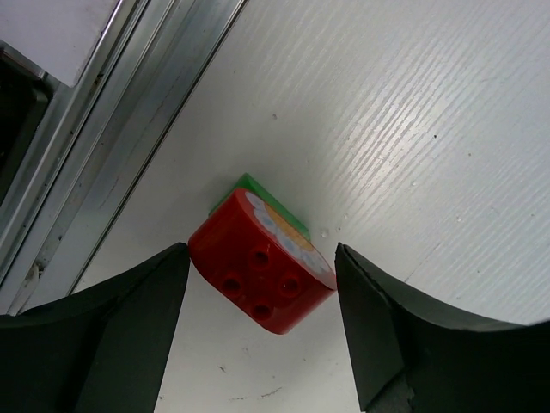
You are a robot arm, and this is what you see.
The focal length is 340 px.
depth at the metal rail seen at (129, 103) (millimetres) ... 175
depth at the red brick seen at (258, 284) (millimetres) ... 134
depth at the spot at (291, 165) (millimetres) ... 178
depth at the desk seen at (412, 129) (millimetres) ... 169
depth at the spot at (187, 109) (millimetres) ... 174
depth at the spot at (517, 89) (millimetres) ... 161
